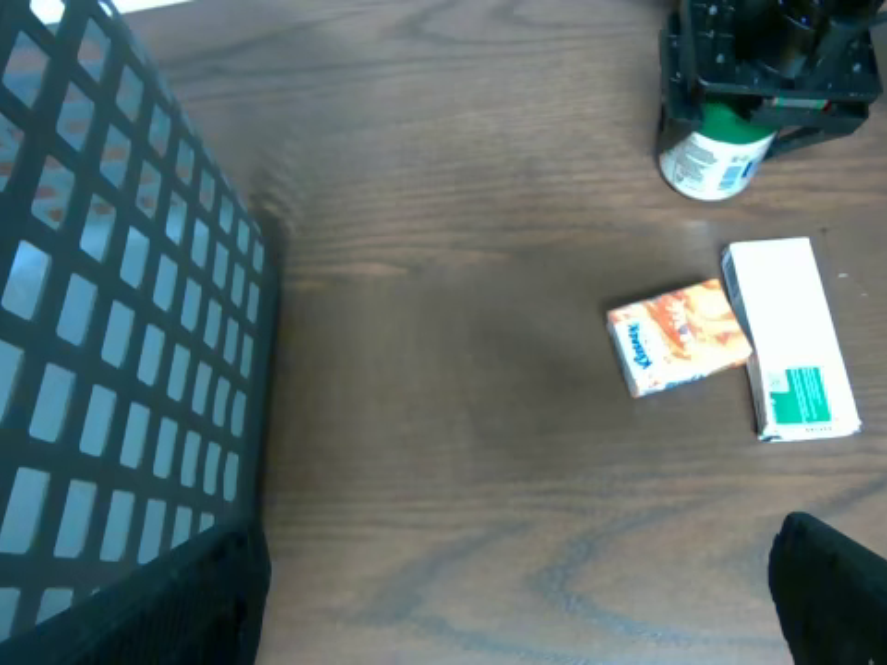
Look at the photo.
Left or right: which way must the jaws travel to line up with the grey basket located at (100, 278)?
Left.

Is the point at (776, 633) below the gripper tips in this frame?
Yes.

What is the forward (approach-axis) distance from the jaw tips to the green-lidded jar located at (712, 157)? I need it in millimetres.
Approximately 320 millimetres.

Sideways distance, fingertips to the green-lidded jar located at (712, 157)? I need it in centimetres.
Right 12.3 centimetres.

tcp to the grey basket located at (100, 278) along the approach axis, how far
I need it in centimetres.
Approximately 15.2 centimetres.

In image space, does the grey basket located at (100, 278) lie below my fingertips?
No.

